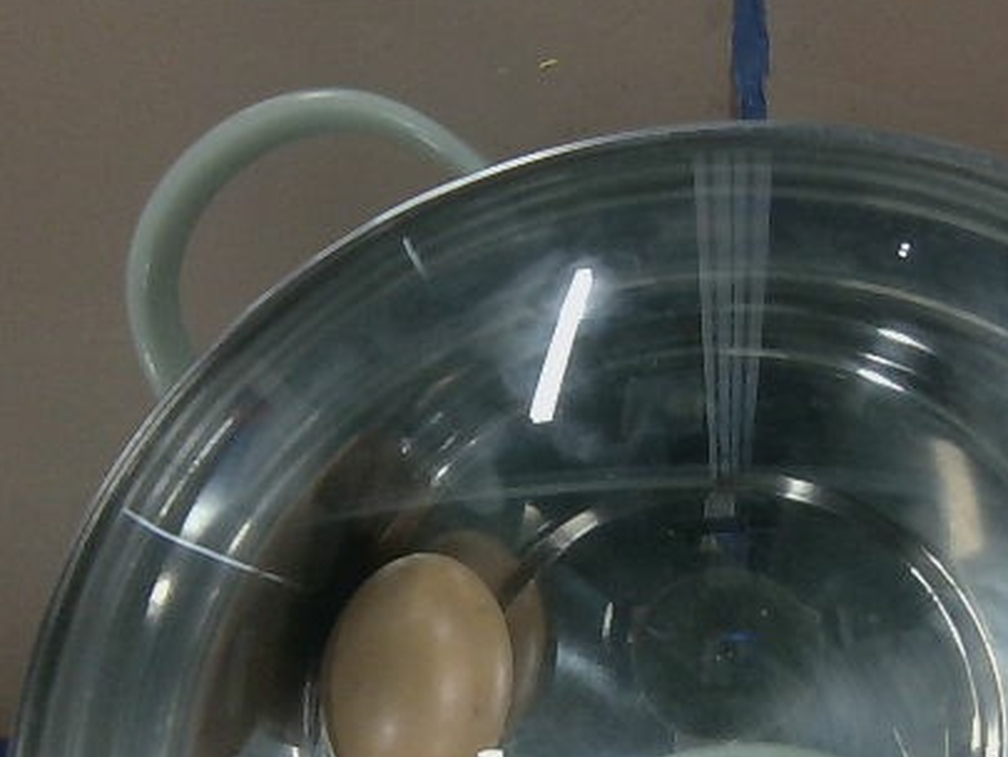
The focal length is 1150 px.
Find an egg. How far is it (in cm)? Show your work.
Position in the image: (421, 678)
Endpoints: (319, 683), (513, 683)
Size in the image = 513 - 319 = 194 px
Real size ≈ 4.1 cm
Distance from the camera = focal length · real size / size in the image = 1150 · 4.1 / 194 = 24.3 cm
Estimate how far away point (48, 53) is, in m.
0.31
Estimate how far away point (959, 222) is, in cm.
18.4
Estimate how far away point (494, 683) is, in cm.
25.2
